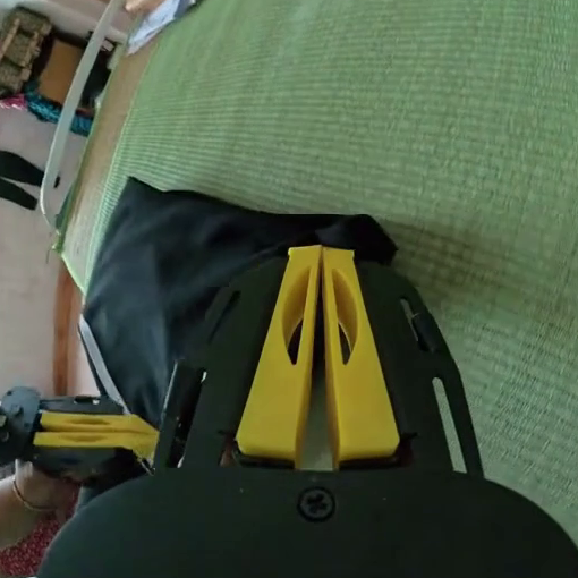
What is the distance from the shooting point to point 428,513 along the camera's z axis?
1.73 inches

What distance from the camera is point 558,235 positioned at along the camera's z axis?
11.6 centimetres

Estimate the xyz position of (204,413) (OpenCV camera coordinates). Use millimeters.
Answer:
(-19, 28, 68)

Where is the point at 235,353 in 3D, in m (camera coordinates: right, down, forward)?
(-0.014, 0.016, 0.081)

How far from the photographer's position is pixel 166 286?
265 mm

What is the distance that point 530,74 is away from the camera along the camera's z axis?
4.58 inches

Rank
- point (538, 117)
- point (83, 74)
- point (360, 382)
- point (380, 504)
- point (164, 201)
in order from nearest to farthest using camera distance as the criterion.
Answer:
point (380, 504) → point (360, 382) → point (538, 117) → point (164, 201) → point (83, 74)

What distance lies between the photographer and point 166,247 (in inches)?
10.64

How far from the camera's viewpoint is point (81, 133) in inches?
74.35

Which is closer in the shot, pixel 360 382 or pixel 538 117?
pixel 360 382

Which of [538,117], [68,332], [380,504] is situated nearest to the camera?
[380,504]

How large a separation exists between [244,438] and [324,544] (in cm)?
2.8

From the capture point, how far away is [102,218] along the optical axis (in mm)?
499

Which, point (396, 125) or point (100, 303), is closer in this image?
point (396, 125)

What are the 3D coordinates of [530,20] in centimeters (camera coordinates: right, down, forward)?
(14.2, -15.8, 10.9)

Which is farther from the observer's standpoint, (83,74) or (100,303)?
(83,74)

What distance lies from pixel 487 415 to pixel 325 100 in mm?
233

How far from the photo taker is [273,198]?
240mm

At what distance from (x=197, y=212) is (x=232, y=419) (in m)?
0.218

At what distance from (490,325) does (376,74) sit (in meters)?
0.178

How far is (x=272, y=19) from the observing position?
0.254m

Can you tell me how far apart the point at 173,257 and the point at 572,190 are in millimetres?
282

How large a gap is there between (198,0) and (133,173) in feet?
0.994
